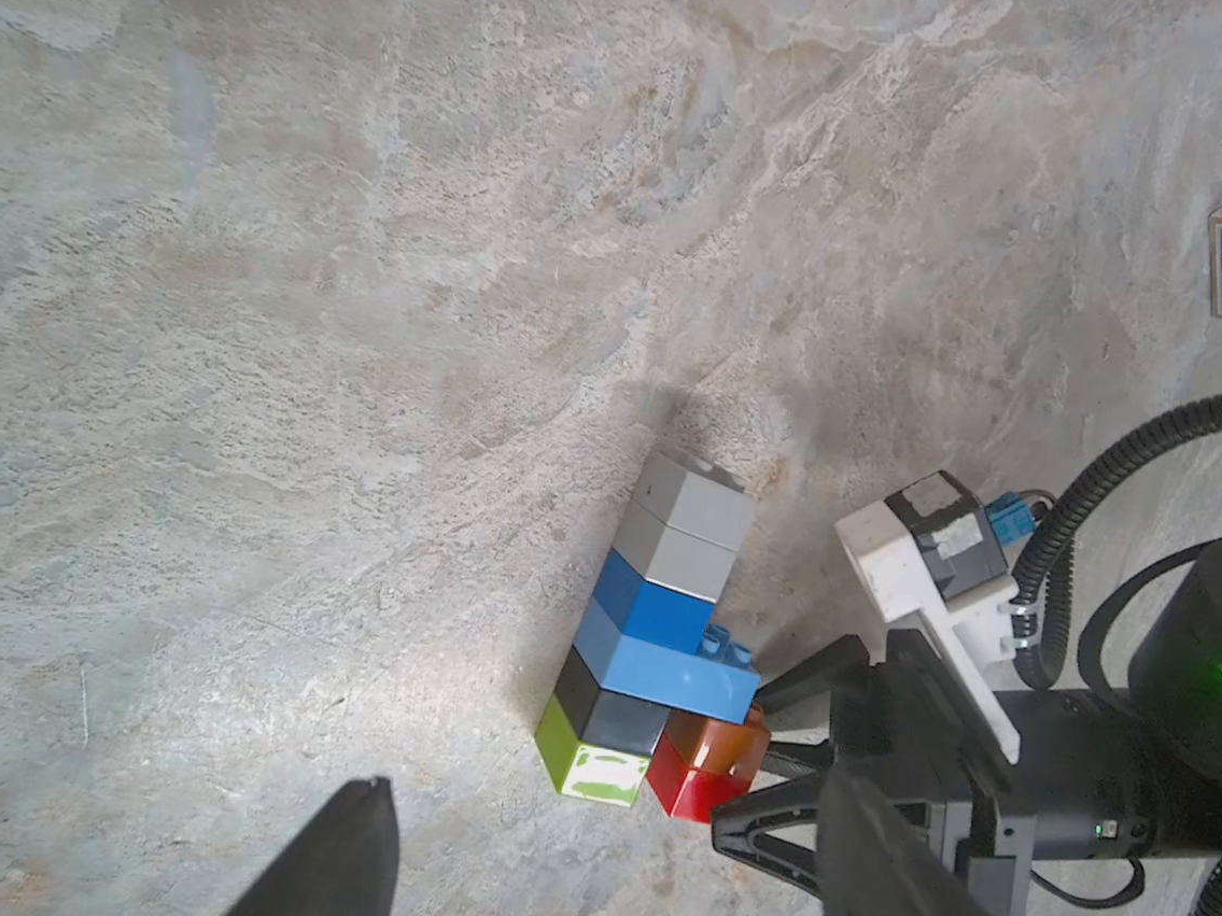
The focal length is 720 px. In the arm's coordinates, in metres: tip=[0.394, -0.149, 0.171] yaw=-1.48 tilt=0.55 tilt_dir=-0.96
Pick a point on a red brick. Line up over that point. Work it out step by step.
Red brick: pixel (686, 792)
Going straight down, the gripper lands at: (384, 476)
Gap right in the picture ≈ 0.094 m
Gap up in the picture ≈ -0.118 m
Picture right, in the arm's axes = (cos(yaw), sin(yaw)) = (cos(-1.48), sin(-1.48)) = (0.091, -0.996)
Picture up, in the arm's axes = (-sin(yaw), cos(yaw)) = (0.996, 0.091)
Move = gap right × picture right + gap up × picture up = 0.094 × (0.091, -0.996) + (-0.118) × (0.996, 0.091) = (-0.109, -0.104) m
New position = tip + move = (0.394, -0.149) + (-0.109, -0.104) = (0.285, -0.253) m
Length of the move = √((-0.109)² + (-0.104)²) = 0.151 m
Lined up to begin with (within 0.02 m)? 0.151 ≥ 0.02, so no
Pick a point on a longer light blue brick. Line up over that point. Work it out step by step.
Longer light blue brick: pixel (670, 671)
Going straight down, the gripper lands at: (384, 476)
Gap right in the picture ≈ 0.089 m
Gap up in the picture ≈ -0.073 m
Picture right, in the arm's axes = (cos(yaw), sin(yaw)) = (cos(-1.48), sin(-1.48)) = (0.091, -0.996)
Picture up, in the arm's axes = (-sin(yaw), cos(yaw)) = (0.996, 0.091)
Move = gap right × picture right + gap up × picture up = 0.089 × (0.091, -0.996) + (-0.073) × (0.996, 0.091) = (-0.065, -0.095) m
New position = tip + move = (0.394, -0.149) + (-0.065, -0.095) = (0.329, -0.244) m
Length of the move = √((-0.065)² + (-0.095)²) = 0.115 m
Lined up to begin with (within 0.02 m)? 0.115 ≥ 0.02, so no
